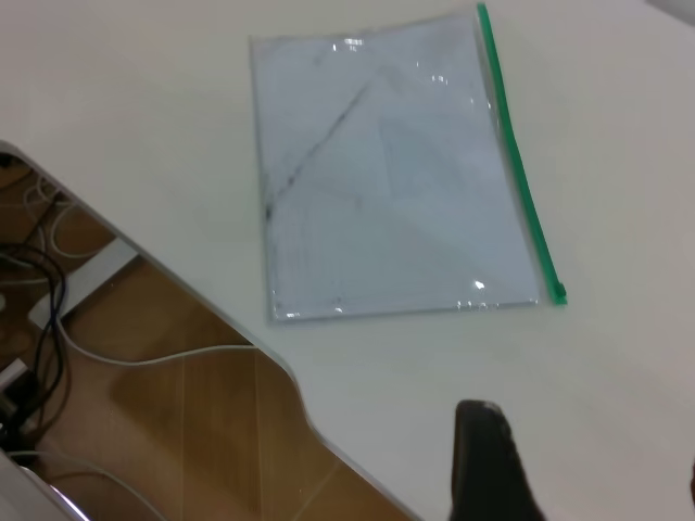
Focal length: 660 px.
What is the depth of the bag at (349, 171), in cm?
59.5
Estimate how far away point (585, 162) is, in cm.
60.5
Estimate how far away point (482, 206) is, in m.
0.572
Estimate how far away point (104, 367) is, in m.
1.402
